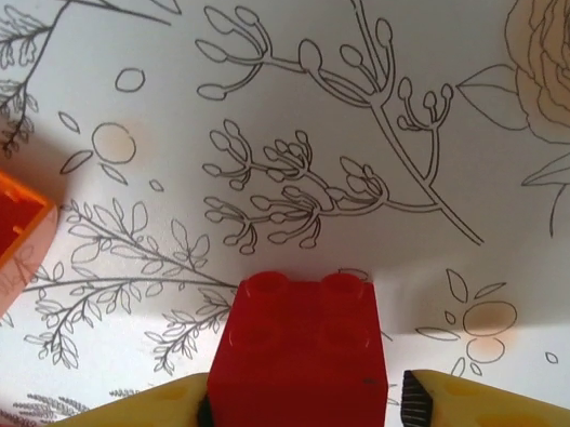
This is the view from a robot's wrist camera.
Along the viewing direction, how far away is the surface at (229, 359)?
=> 75 mm
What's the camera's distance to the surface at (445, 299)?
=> 97 mm
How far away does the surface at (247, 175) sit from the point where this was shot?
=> 89 mm
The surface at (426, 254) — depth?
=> 93 mm
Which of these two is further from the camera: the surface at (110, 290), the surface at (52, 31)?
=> the surface at (110, 290)
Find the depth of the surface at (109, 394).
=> 122 mm
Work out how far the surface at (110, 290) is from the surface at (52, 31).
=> 58 mm
